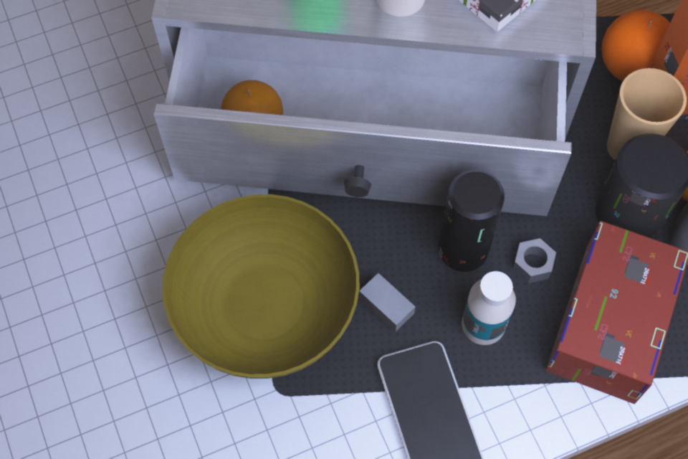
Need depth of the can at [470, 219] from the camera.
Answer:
approximately 39.0in
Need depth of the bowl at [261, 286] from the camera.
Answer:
approximately 43.2in
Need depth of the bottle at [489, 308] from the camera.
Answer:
approximately 39.3in
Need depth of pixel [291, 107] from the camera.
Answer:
approximately 46.3in
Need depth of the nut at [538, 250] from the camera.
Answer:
approximately 43.5in
